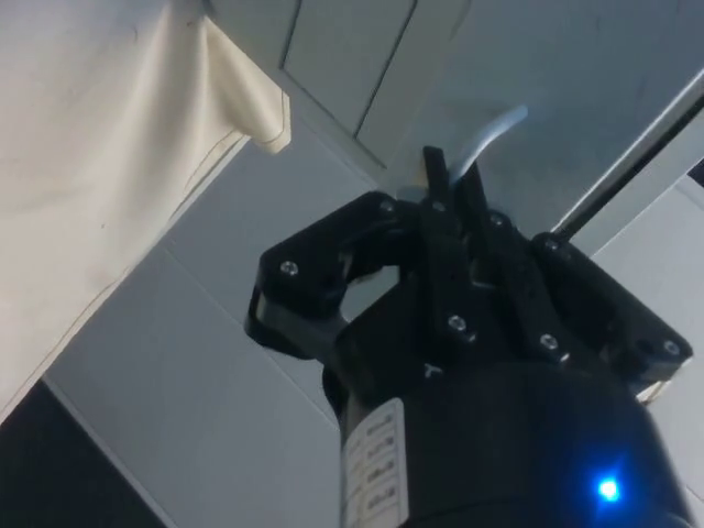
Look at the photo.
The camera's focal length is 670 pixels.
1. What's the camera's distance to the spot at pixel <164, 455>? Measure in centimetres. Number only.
144.1
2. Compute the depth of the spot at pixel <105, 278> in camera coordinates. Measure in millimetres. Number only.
744
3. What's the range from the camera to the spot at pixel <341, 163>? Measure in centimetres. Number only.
135.7
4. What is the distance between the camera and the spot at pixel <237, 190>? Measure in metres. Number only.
1.410
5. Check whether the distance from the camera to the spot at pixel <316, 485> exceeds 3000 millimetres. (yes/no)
No.
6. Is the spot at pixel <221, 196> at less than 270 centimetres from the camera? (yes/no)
Yes.
